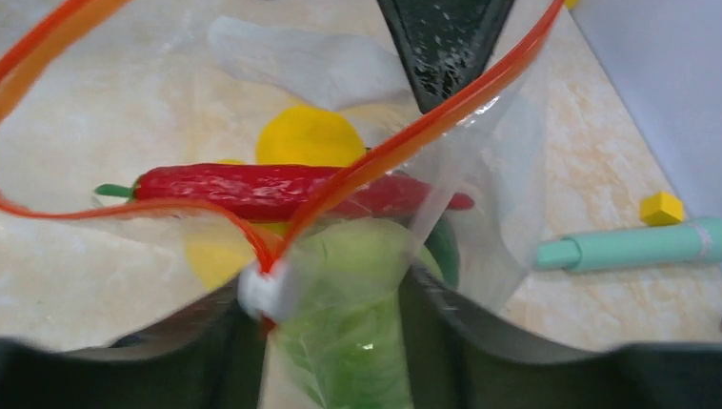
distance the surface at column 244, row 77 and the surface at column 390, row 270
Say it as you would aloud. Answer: Eleven inches
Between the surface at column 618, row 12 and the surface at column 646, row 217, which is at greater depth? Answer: The surface at column 618, row 12
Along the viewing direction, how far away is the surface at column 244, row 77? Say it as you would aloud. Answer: Fourteen inches
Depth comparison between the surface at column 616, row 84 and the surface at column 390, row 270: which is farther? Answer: The surface at column 616, row 84
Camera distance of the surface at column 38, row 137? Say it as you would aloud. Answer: Twelve inches
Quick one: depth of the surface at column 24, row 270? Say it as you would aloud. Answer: Ten inches
